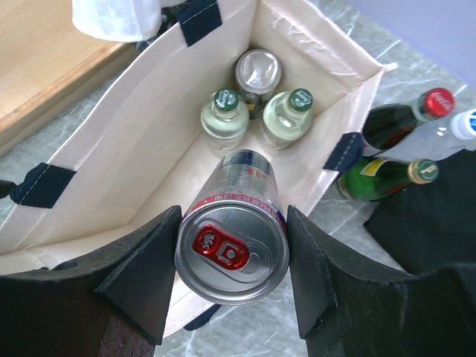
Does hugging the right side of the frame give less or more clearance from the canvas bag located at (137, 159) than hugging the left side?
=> more
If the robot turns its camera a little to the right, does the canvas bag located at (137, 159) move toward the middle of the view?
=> no
